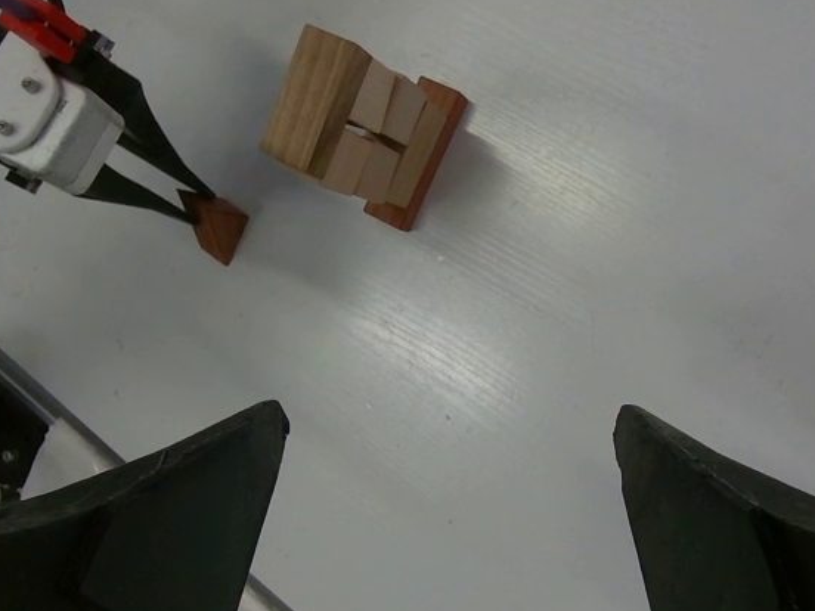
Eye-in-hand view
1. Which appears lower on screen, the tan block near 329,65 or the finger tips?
the finger tips
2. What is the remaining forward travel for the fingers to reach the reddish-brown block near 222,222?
24.1 cm
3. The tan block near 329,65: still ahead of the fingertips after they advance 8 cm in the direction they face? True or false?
true
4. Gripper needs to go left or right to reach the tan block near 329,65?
left
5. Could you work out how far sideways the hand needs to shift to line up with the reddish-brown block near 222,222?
16.8 cm to the left
